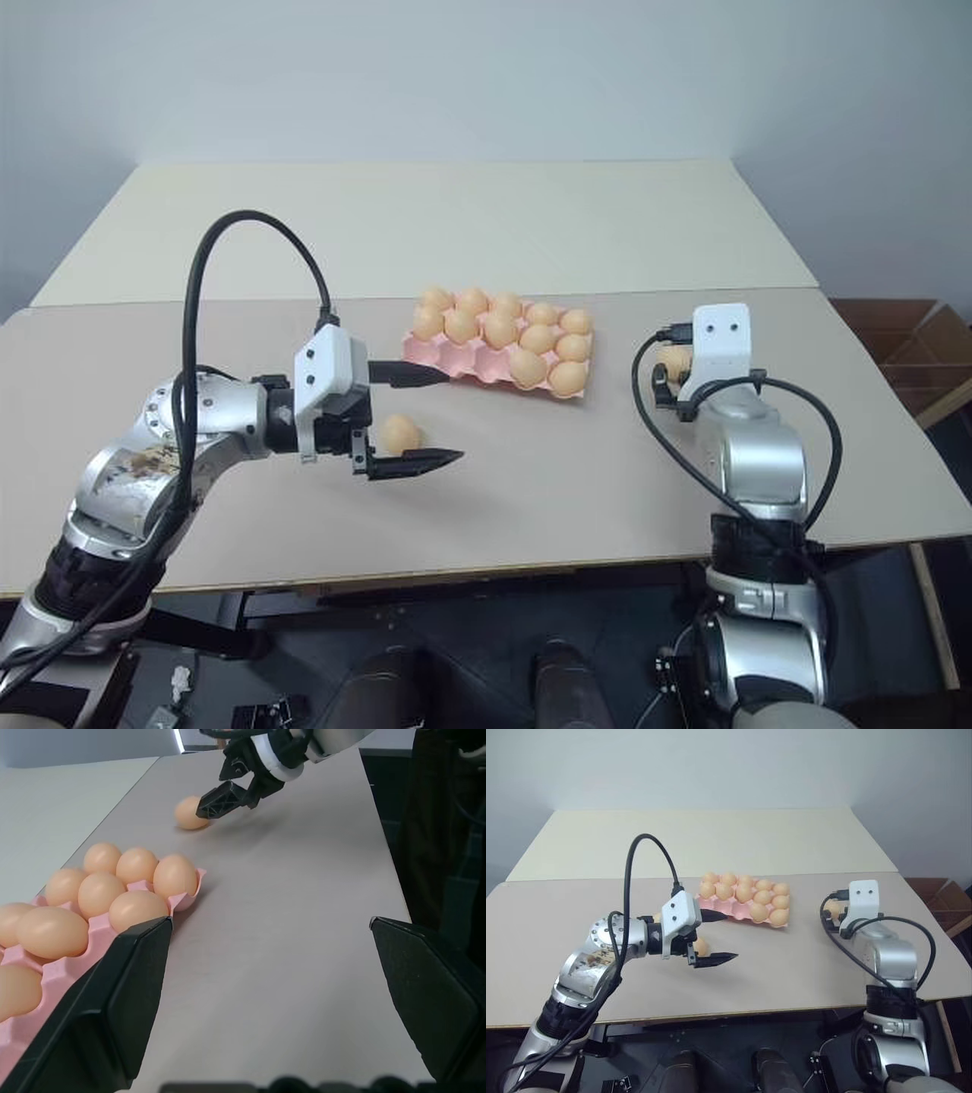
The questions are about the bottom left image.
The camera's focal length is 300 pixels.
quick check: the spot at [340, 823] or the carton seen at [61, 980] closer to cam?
the carton seen at [61, 980]

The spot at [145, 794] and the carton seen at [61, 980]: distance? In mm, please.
381 millimetres

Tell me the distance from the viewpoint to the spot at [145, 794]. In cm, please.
49.5 centimetres

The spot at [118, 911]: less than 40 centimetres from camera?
yes

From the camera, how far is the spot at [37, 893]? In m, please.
0.334 metres

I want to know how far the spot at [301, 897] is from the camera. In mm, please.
273 millimetres

